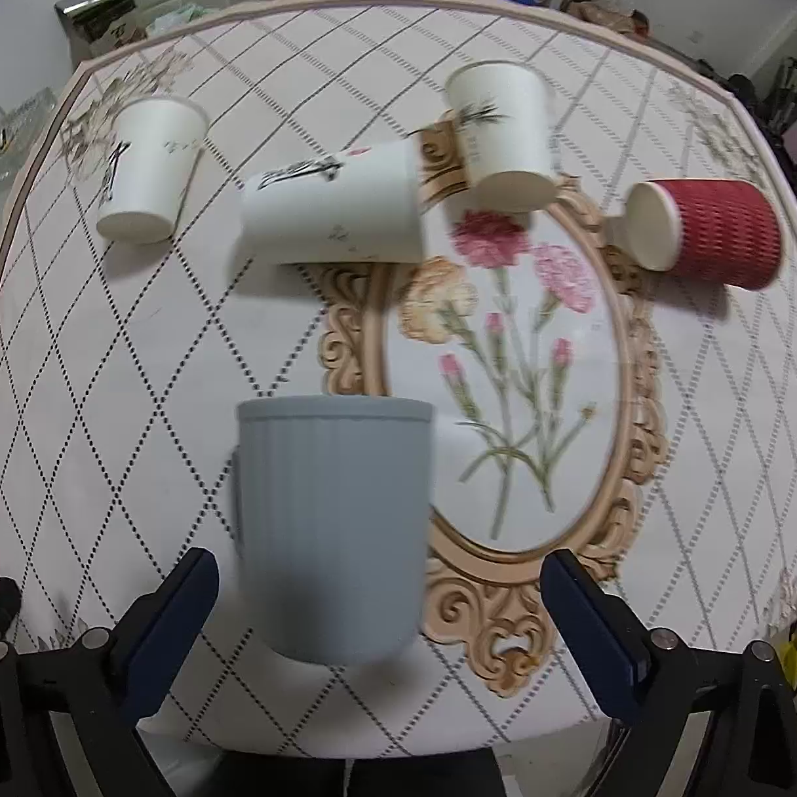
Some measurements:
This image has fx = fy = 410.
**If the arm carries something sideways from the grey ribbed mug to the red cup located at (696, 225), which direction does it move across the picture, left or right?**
Right

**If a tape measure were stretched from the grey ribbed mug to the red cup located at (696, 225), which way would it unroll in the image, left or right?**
Right

